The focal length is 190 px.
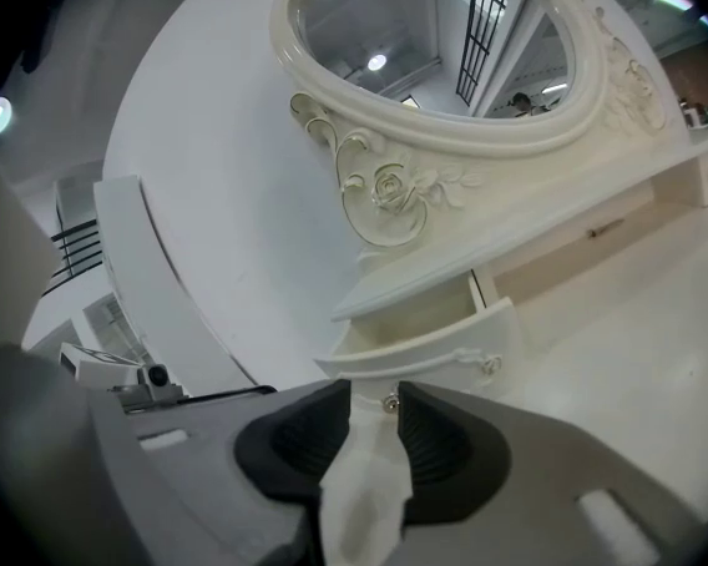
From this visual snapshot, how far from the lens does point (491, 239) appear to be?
0.135 meters

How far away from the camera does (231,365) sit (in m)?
0.744

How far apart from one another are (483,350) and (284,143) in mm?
448

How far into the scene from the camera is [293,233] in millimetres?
390

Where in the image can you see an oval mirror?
(444,45)

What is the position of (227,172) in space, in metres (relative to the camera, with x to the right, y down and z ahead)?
(-0.323, -0.278, 0.397)

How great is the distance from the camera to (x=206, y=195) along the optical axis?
1.484 feet

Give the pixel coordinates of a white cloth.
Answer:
(359,494)

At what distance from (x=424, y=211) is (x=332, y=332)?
342mm

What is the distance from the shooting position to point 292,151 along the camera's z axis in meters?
0.322

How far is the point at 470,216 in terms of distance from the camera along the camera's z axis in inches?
8.95

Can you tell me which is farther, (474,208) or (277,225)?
(277,225)

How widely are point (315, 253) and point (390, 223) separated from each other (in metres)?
0.178

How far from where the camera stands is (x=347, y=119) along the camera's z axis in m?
0.229

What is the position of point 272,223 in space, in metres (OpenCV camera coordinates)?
(-0.185, -0.133, 0.402)

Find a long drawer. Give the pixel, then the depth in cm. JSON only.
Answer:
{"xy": [433, 359], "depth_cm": 11.2}

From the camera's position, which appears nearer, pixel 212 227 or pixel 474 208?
pixel 474 208

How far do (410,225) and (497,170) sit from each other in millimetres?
146

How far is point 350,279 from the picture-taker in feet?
1.251

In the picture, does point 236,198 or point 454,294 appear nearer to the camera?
point 454,294
